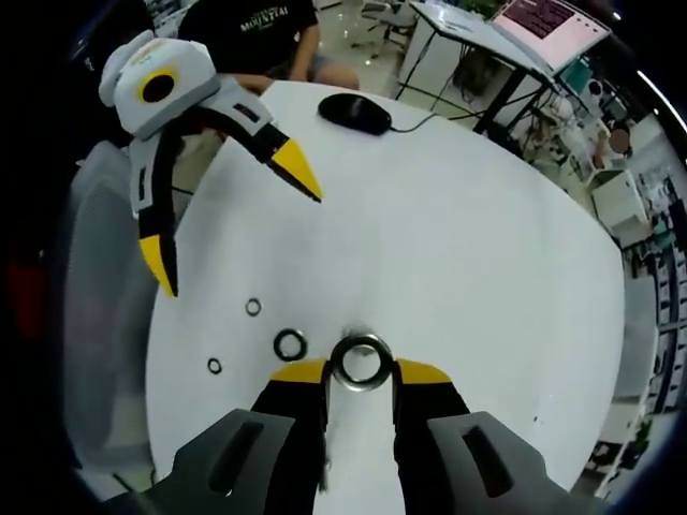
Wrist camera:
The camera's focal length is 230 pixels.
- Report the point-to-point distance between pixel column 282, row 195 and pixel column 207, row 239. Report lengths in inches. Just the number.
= 4.1
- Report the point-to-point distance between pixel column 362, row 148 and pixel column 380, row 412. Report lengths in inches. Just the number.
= 12.9
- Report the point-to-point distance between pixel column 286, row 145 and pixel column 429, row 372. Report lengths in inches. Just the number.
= 6.3
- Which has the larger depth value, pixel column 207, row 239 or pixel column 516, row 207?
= pixel column 516, row 207
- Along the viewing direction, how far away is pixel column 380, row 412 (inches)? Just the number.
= 8.2
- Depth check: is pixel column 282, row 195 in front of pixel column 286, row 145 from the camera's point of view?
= No.
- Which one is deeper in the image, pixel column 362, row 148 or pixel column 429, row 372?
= pixel column 362, row 148
